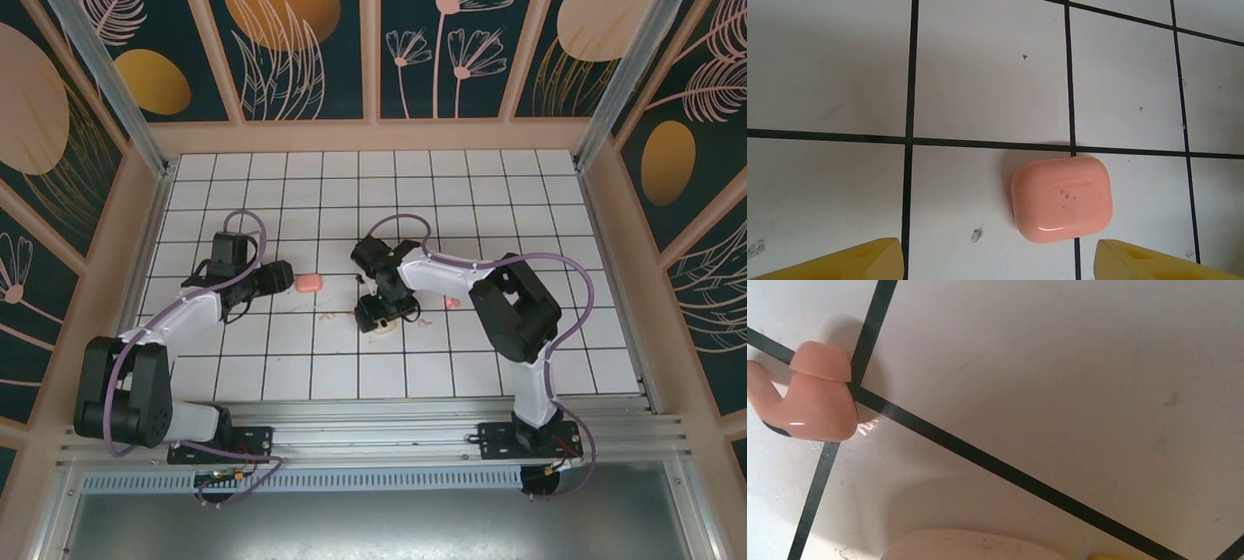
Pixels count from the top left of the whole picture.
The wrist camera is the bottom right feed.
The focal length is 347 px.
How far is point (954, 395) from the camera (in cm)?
7.9
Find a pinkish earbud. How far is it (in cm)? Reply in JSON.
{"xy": [807, 401], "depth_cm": 7.3}
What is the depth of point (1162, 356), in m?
0.068
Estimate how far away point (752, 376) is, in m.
0.079
